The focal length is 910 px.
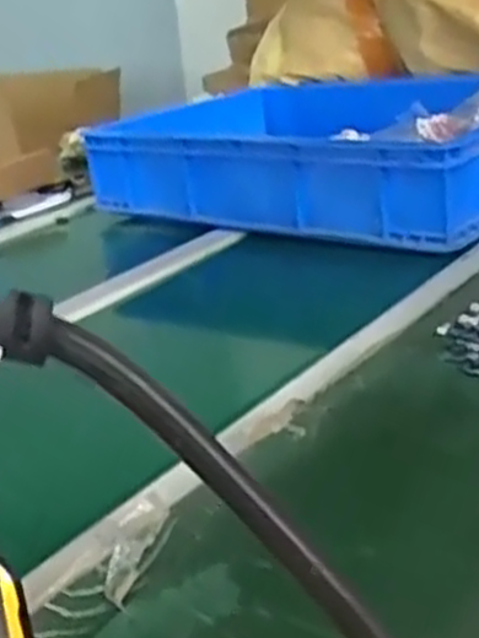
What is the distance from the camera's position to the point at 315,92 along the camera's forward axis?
1.469 meters

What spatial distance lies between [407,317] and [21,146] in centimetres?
191.4

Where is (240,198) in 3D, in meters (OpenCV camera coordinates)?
(0.000, -0.150, 1.145)

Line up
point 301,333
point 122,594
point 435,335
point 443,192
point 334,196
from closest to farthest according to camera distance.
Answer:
point 122,594 → point 435,335 → point 443,192 → point 334,196 → point 301,333

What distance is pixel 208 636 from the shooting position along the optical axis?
449mm

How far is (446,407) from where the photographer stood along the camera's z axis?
65.6 cm

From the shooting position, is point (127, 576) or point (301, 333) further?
point (301, 333)

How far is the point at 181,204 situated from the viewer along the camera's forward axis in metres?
1.214

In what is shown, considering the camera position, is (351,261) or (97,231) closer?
(351,261)

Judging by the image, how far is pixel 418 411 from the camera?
649 millimetres

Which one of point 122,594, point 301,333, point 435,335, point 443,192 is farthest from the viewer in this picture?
point 301,333

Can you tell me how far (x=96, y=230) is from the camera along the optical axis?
1452 millimetres

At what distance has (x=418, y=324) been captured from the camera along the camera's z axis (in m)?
0.767

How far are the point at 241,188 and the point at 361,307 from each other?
21.0 cm

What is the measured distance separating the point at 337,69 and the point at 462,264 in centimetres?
69.9

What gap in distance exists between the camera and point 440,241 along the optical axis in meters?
0.983

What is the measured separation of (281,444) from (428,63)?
970mm

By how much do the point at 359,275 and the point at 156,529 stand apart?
2.050 feet

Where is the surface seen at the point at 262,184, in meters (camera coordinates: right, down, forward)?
(0.027, -0.162, 1.115)

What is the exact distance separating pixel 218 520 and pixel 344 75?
1.134 metres

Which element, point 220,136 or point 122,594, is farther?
point 220,136

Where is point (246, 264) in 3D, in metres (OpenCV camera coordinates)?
(0.008, -0.069, 1.164)

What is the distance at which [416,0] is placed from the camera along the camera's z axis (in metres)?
1.391
